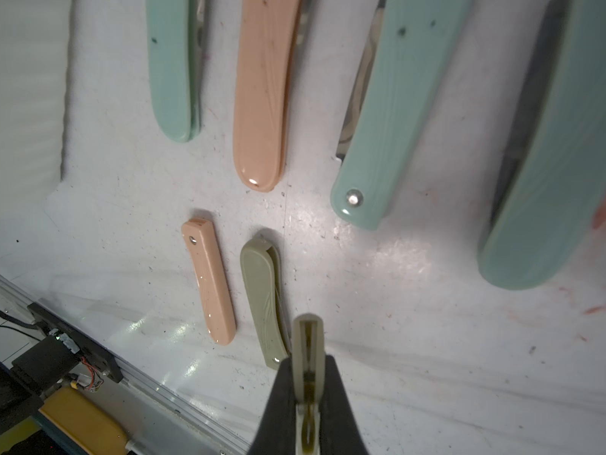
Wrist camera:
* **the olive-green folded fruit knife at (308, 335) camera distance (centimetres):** 8
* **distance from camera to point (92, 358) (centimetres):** 40
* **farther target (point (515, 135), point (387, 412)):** point (387, 412)
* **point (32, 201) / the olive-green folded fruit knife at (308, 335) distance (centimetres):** 23
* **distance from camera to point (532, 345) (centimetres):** 10
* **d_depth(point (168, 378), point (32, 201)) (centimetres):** 14
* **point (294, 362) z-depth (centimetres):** 8
